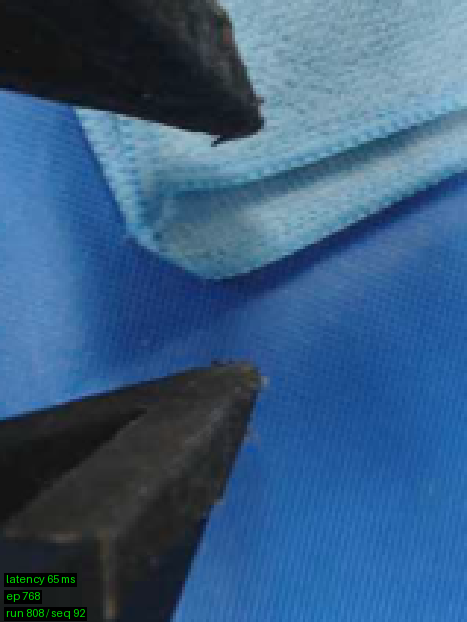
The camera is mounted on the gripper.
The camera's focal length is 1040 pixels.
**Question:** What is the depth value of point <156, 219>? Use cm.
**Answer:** 19.3 cm

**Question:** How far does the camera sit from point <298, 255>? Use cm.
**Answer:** 19.9 cm

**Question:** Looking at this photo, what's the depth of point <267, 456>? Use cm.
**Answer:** 20.2 cm

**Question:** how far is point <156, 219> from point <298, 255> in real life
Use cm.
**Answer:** 2.8 cm

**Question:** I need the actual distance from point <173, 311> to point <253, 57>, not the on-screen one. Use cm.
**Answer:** 5.0 cm

